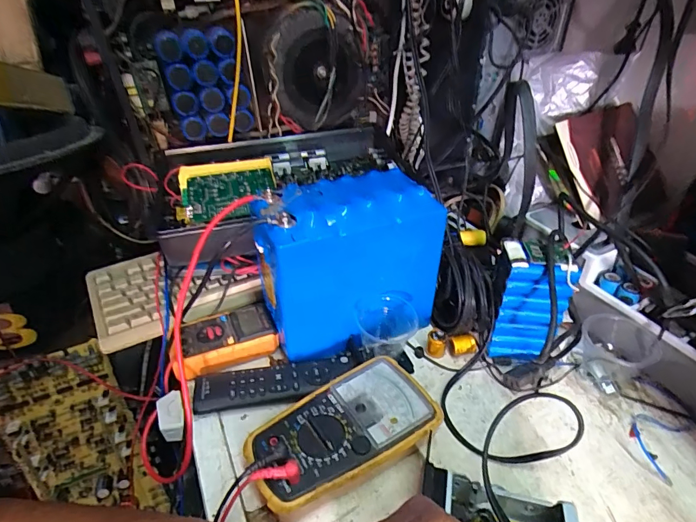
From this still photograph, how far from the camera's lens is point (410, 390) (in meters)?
0.387

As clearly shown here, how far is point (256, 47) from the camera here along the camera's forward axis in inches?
26.03

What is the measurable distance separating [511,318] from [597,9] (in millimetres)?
473

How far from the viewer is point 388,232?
1.337ft

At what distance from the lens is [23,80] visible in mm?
528

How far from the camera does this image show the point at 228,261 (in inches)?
20.36

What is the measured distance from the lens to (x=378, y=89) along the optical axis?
2.357ft

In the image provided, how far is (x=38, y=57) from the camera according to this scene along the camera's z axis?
562 mm

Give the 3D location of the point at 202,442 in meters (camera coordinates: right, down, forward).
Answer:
(-0.134, 0.168, 0.386)

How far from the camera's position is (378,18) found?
0.709m

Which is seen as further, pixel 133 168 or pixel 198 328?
pixel 133 168

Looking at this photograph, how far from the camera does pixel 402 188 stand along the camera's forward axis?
0.433 metres

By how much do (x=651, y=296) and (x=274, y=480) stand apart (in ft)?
1.387

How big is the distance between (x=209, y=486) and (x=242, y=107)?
0.524m

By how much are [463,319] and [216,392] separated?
0.897 feet

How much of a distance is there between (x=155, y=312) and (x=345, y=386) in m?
0.257

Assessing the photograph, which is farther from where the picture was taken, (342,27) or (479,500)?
(342,27)

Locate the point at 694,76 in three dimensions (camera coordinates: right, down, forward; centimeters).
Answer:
(41.1, -21.9, 49.4)

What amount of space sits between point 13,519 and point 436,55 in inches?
26.62

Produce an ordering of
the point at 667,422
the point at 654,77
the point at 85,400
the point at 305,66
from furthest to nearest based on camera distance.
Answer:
the point at 305,66, the point at 85,400, the point at 654,77, the point at 667,422

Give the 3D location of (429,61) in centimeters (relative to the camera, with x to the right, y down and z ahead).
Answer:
(12.0, -29.4, 61.4)

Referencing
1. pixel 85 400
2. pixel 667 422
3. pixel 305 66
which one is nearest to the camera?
pixel 667 422
